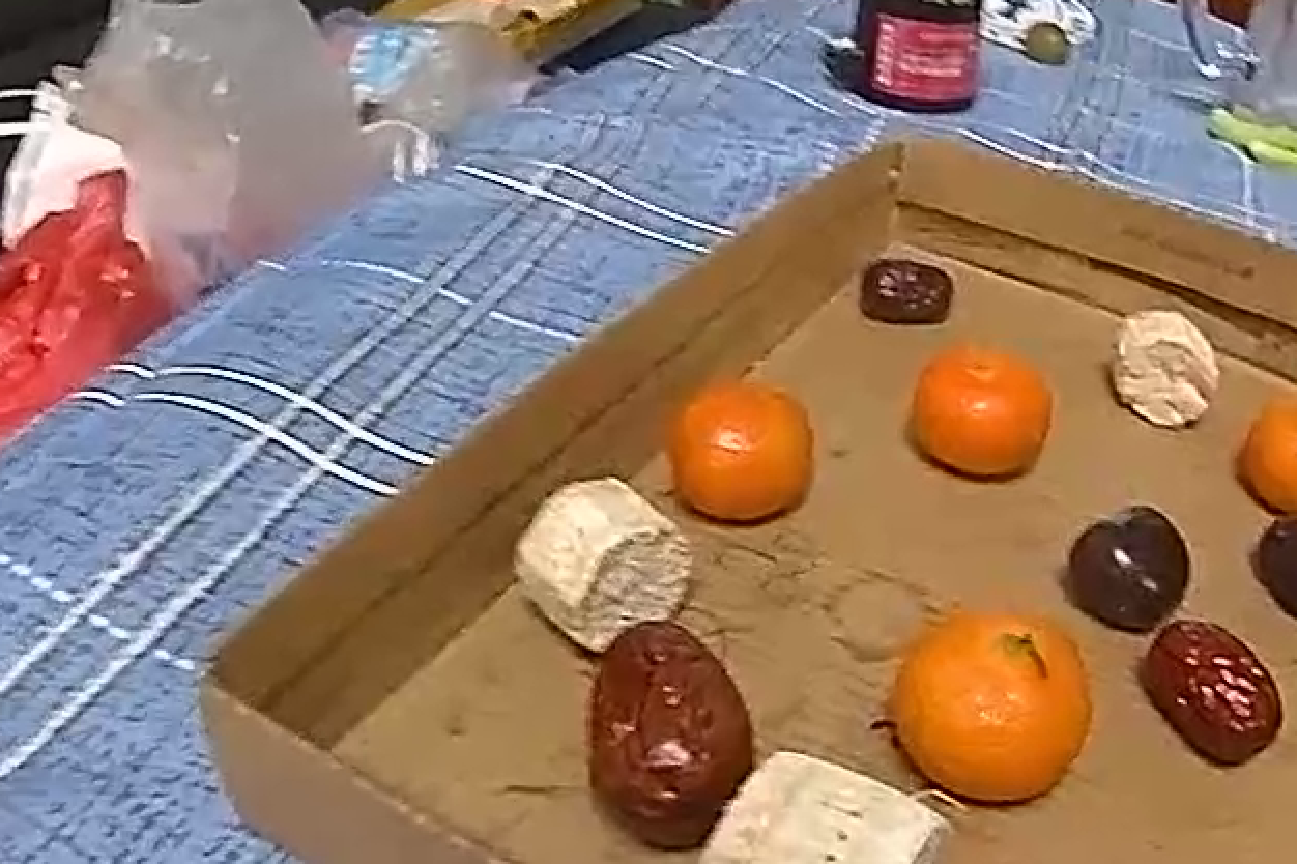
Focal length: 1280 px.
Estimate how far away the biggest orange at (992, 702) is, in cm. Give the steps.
Physical size ≈ 3.3 cm
Endpoints: (966, 802), (1016, 616)
Size in the image = √((1016 − 966)² + (802 − 616)²) = 193 px
Depth = focal length × physical size ÷ size in the image = 1280 × 3.3 ÷ 193 = 21.9 cm
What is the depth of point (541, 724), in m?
0.24
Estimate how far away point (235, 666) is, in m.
0.21
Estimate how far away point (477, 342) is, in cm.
34.8
